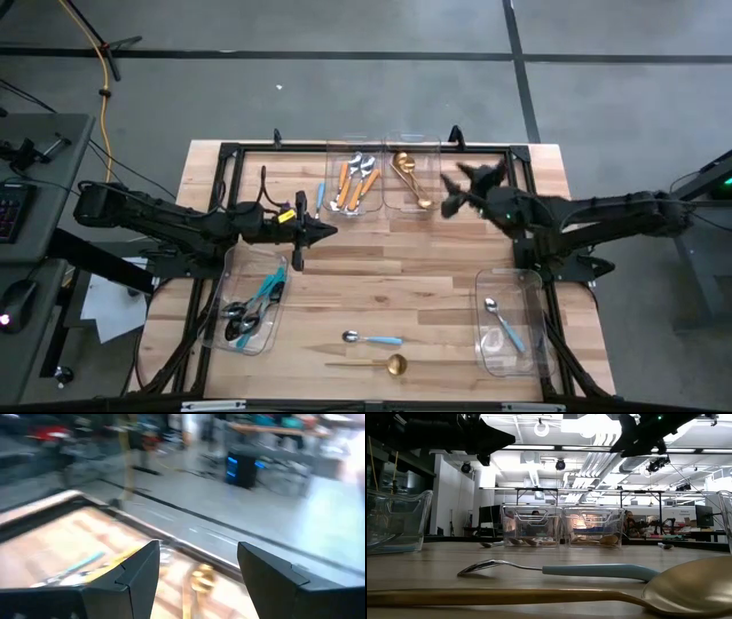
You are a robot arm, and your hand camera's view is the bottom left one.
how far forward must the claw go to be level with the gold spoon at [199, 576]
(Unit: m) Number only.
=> 0.228
